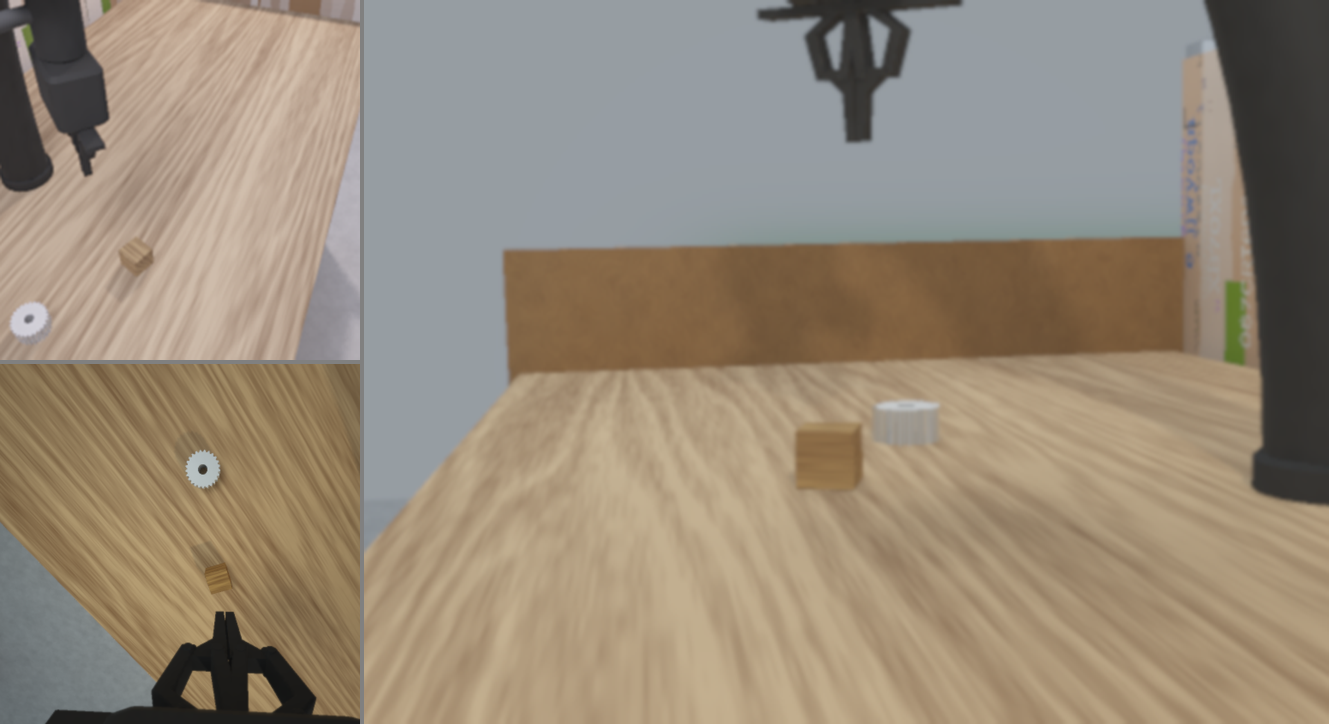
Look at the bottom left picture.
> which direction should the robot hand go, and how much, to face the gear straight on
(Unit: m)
left by 0.023 m / up by 0.118 m
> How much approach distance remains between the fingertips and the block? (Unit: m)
0.160 m
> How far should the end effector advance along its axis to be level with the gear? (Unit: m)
0.177 m
